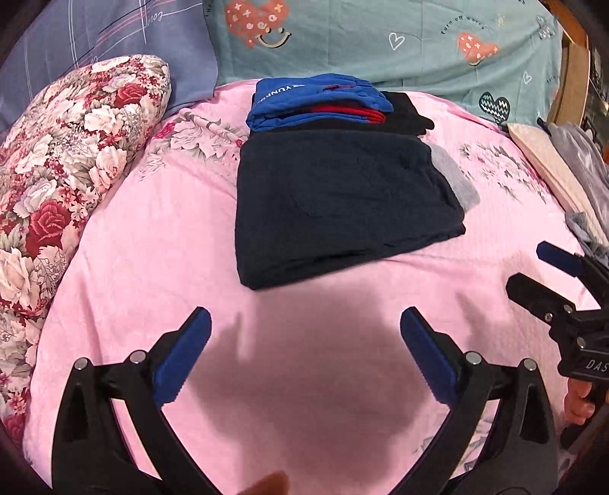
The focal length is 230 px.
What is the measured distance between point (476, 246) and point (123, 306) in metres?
0.379

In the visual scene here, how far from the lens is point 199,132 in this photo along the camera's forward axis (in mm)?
358

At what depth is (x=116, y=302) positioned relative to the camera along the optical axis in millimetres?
167

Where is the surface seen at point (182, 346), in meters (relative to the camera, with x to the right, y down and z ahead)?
(-0.049, 0.042, 0.078)

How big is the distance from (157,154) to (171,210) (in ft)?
0.530

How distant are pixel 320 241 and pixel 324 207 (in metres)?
0.030

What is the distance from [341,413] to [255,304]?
0.346 ft

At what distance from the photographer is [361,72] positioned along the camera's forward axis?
0.457 metres

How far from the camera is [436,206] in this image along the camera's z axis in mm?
196

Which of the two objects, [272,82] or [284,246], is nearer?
[284,246]

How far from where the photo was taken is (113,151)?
0.257 meters

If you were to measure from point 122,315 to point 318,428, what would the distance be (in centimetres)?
18.9

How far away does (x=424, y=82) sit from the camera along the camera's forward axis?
1.531 feet

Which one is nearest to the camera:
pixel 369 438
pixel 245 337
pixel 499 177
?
pixel 369 438

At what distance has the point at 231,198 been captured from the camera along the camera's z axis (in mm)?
260

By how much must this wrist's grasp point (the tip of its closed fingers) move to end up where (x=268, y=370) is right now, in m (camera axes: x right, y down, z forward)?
(-0.024, 0.054, 0.013)

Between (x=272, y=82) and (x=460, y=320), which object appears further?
(x=272, y=82)

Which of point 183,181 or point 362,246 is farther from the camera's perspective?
point 183,181

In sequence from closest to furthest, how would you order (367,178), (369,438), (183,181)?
1. (369,438)
2. (367,178)
3. (183,181)

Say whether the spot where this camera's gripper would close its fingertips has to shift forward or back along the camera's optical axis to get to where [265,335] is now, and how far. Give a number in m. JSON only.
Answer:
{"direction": "forward", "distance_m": 0.031}

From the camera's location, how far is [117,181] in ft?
0.925

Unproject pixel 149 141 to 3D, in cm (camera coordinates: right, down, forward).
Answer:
(-29.8, -19.5, 35.1)

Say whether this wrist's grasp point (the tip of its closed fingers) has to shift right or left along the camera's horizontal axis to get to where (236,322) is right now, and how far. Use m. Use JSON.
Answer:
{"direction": "left", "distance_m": 0.052}

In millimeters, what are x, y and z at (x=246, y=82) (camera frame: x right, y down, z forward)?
(-140, -384, 459)

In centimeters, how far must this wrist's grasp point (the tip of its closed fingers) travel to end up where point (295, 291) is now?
5.7

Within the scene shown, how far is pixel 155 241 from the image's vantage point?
0.217 m

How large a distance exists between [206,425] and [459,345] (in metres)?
0.201
